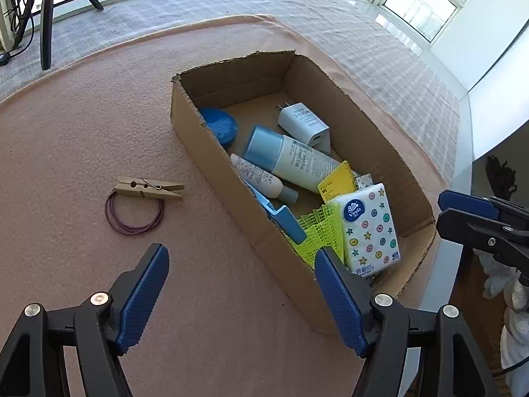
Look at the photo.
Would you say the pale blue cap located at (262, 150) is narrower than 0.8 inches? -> no
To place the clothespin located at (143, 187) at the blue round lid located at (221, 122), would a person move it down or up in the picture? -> up
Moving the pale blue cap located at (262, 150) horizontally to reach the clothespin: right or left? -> left
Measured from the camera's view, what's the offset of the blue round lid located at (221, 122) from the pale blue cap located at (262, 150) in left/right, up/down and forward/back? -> left by 1.5 inches, then up by 1.2 inches, then forward by 0.6 inches
